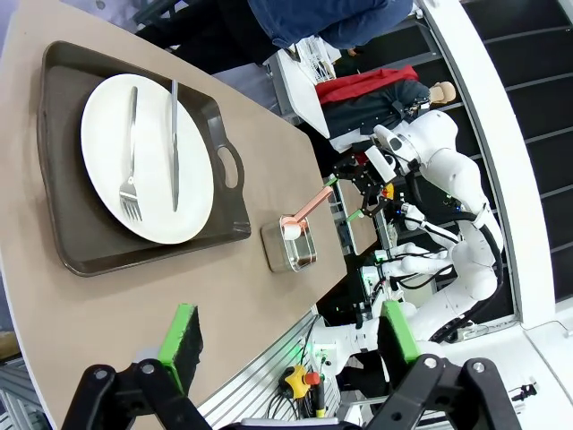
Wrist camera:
**Question:** I'm wondering how far the spot at (117,111) is from the spot at (377,51). I need it in feet. A rough figure will do.
**Answer:** 17

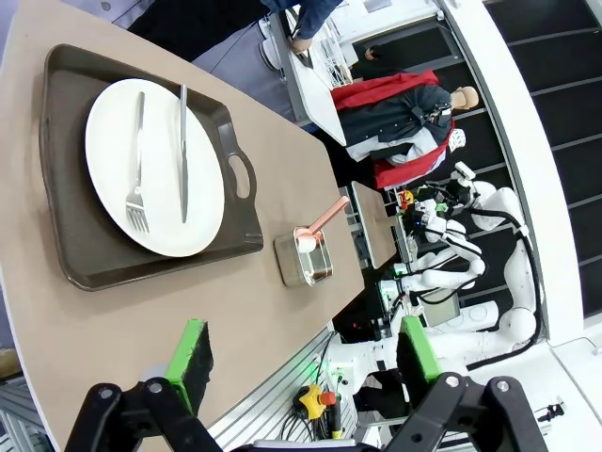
**Question:** I'm wondering how far the spot at (279,297) is from the spot at (559,372). I need it in feet. A rough figure will do.
**Answer:** 14

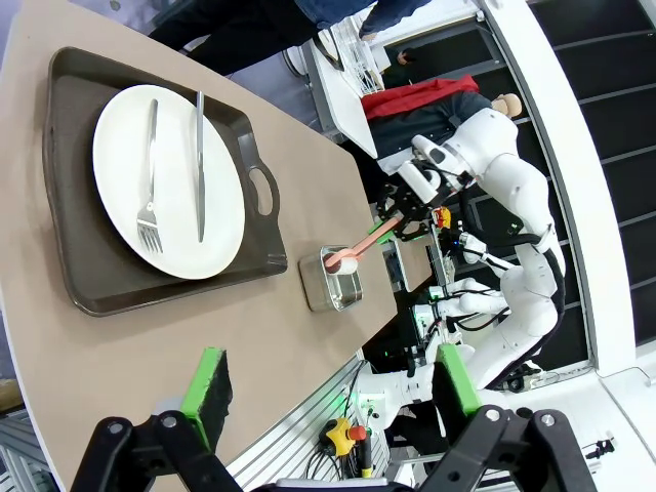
**Question:** I'm wondering how far the spot at (616,115) is from the spot at (142,170). I need it in feet. A rough figure will do.
**Answer:** 17

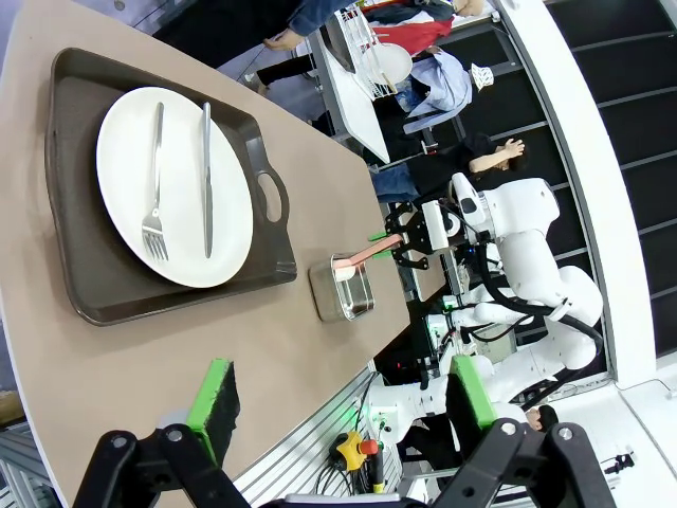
**Question:** I'm wondering how far the spot at (510,66) is from the spot at (485,25). I need it in feet. A rough figure will do.
**Answer:** 2

